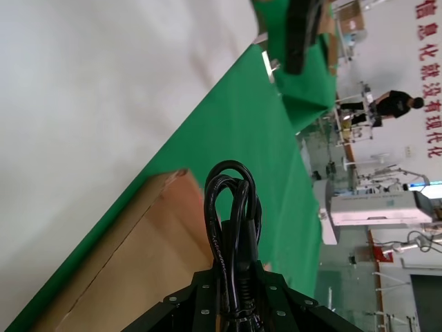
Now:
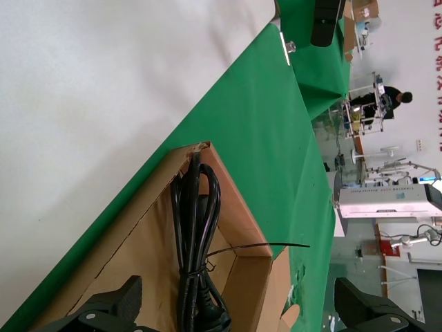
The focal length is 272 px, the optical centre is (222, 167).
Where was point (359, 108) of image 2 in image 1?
[349, 116]
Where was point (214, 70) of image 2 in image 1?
[195, 95]
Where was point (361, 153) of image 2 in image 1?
[352, 160]
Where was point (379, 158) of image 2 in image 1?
[370, 164]
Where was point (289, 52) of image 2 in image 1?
[273, 69]
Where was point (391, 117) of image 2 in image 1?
[380, 125]
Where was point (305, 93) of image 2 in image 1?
[292, 105]
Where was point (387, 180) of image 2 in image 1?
[378, 187]
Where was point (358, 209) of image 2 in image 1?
[350, 217]
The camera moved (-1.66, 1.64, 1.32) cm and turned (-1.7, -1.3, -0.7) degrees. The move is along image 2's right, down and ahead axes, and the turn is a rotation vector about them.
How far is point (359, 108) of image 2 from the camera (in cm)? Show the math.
In image 1: (349, 116)
Lens distortion: small
With the camera's turn undone = (349, 116) rotated by (1.7, 1.3, 0.7) degrees = (358, 109)
Disparity in x = 358 − 359 = -1 px, too small to triangulate
Estimated depth ≈ 455.2 cm
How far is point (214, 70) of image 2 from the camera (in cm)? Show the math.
In image 1: (195, 95)
Lens distortion: small
With the camera's turn undone = (195, 95) rotated by (1.7, 1.3, 0.7) degrees = (202, 86)
Disparity in y = 86 − 70 = 16 px
Pixels from centre = 86 − 167 = -81 px
Depth = (focal length × move down − pixels from centre × move ahead) / disparity = (272 × 1.64 − (-81) × 1.32) / 16 = (446.08 − (-106.92)) / 16 = 553 / 16 = 34.6 cm
